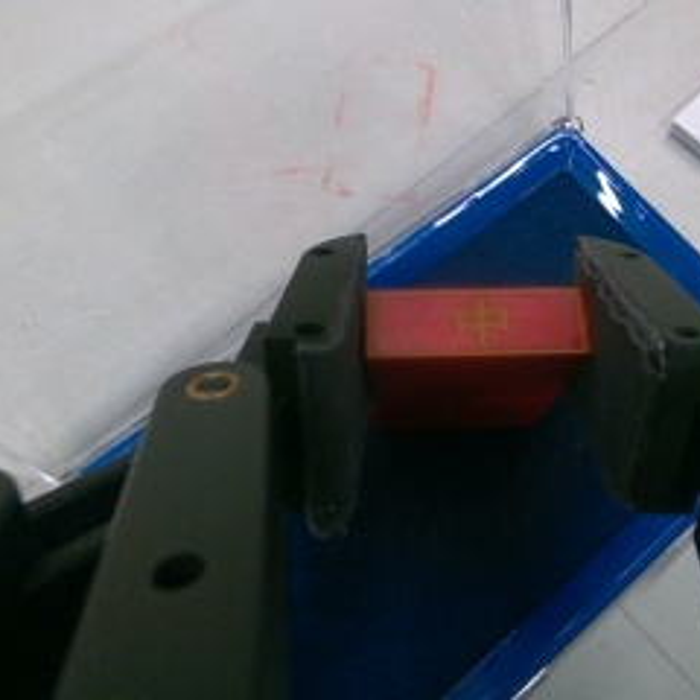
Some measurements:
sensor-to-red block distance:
10 cm.
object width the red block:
4 cm.
